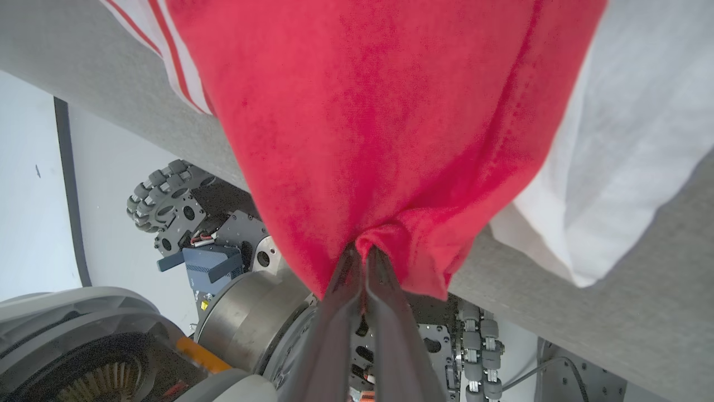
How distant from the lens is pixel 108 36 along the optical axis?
150 millimetres

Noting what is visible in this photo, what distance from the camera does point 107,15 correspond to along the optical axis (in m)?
0.144

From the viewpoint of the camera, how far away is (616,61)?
73 mm

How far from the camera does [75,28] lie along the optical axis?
160 mm

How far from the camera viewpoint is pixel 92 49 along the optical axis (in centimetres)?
16.0

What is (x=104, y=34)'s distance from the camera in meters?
0.150

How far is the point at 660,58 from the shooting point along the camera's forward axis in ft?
0.223
